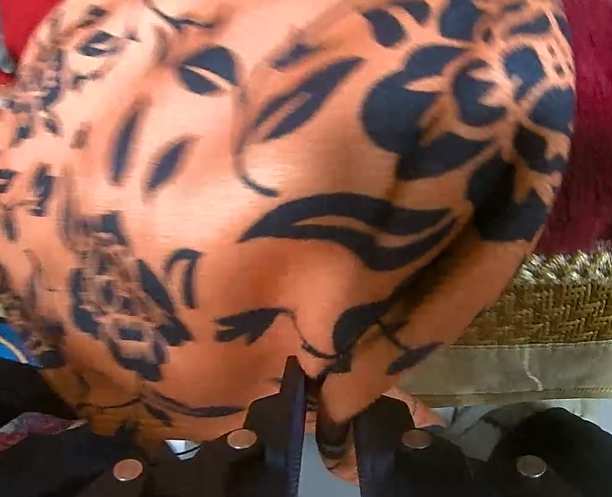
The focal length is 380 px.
Quick one: depth of the point at (82, 284) (centimetres)? Use a full sentence. The point at (82, 284) appears at a camera distance of 13 cm.
What's the distance from my viewpoint to the point at (185, 136) (centimetres)? Use a full sentence. Measured from the camera, the point at (185, 136) is 10 cm away.
What's the camera depth reading for the point at (386, 459) (centimetres)? Use a full sentence. From the viewpoint of this photo, the point at (386, 459) is 7 cm away.
